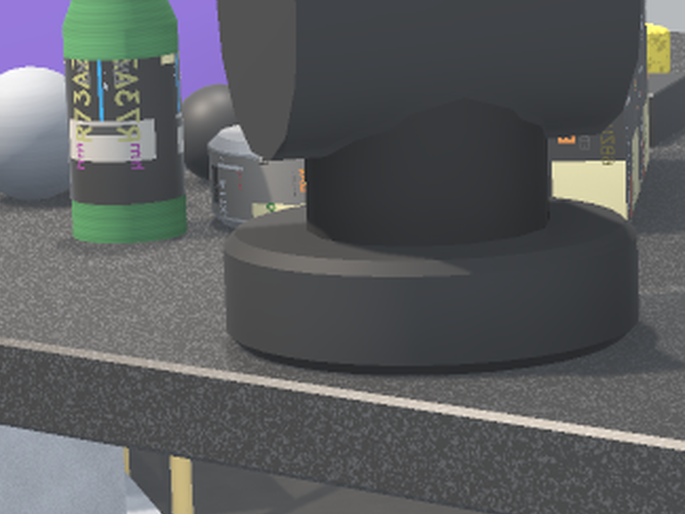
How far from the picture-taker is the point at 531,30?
85.4cm

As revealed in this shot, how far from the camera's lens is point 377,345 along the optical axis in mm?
848

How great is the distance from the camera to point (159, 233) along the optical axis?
43.10 inches

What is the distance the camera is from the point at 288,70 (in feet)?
2.770

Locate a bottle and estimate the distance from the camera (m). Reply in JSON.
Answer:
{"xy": [123, 94], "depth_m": 1.081}

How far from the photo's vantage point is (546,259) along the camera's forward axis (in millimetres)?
853

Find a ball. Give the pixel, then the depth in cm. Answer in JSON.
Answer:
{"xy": [22, 134], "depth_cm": 117.0}

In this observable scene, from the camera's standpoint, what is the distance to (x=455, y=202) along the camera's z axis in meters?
0.867

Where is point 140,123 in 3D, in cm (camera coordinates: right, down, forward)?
(-7.8, -5.1, 108.4)

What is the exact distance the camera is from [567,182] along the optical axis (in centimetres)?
106.8

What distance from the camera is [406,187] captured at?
2.839ft
